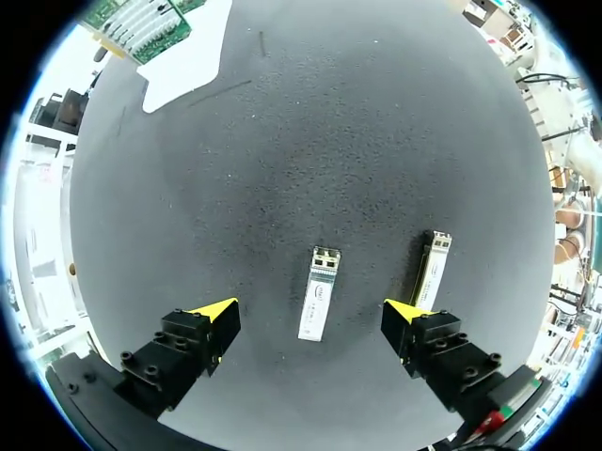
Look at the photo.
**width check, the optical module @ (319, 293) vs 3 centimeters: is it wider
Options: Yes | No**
No

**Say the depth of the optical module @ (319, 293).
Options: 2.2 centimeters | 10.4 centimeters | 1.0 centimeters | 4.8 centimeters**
10.4 centimeters

